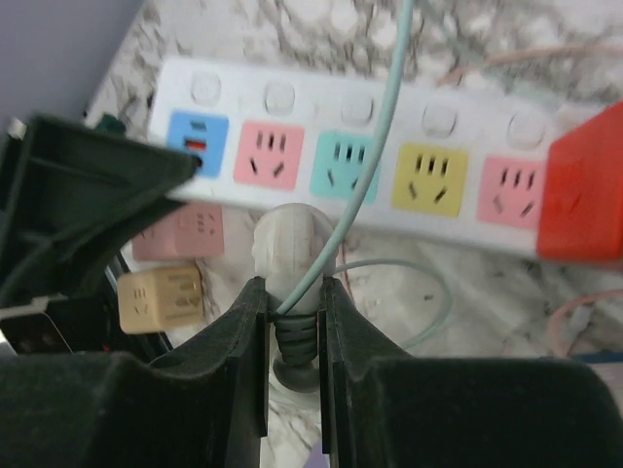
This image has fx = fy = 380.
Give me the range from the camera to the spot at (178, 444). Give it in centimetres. 5.4 cm.
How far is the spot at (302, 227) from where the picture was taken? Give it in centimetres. 13.7 cm.
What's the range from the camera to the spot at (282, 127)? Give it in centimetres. 20.2 cm.
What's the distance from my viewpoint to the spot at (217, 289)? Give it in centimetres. 37.5 cm.
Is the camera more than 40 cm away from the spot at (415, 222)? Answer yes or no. No.
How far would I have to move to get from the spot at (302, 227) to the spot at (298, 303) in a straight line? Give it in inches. 1.1 in.
